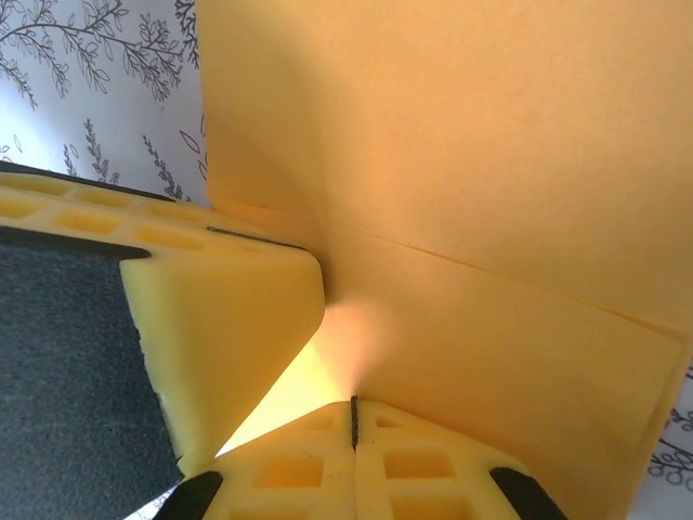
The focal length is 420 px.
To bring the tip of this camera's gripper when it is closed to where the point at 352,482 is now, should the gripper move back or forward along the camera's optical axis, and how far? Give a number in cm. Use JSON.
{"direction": "back", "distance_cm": 3.4}

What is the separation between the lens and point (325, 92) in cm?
7.6

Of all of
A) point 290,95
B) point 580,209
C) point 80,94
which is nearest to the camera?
point 580,209

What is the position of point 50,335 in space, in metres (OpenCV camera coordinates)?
(-0.036, 0.009, 0.051)

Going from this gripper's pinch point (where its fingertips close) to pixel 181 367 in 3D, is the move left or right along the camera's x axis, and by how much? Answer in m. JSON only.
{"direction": "left", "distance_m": 0.024}

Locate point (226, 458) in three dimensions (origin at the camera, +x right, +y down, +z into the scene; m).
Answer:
(-0.019, 0.031, 0.066)

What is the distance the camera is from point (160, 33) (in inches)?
3.76

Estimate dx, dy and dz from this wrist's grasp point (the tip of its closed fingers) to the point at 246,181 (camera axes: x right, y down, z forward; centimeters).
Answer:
(-2.4, -5.3, 0.0)

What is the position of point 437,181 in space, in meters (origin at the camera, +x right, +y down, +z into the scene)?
(0.014, -0.013, 0.069)

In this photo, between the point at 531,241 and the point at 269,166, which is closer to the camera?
the point at 531,241

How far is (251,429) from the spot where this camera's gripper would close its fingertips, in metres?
0.042

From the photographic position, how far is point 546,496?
0.183 feet

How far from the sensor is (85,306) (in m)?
0.051

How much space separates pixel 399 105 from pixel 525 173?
0.023m

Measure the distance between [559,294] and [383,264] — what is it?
0.030 m

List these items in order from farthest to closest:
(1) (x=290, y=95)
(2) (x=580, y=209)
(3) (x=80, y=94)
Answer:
(3) (x=80, y=94) → (1) (x=290, y=95) → (2) (x=580, y=209)

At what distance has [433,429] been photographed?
76mm

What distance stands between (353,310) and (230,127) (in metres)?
0.048

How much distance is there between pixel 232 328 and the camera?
64 mm

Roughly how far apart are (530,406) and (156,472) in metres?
0.060

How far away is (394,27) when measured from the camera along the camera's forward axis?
0.215 feet

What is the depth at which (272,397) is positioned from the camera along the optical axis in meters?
0.111

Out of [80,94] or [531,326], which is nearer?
[531,326]

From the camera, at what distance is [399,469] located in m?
0.071

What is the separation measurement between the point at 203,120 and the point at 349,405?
71mm

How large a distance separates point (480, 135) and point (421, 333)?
3.6 centimetres
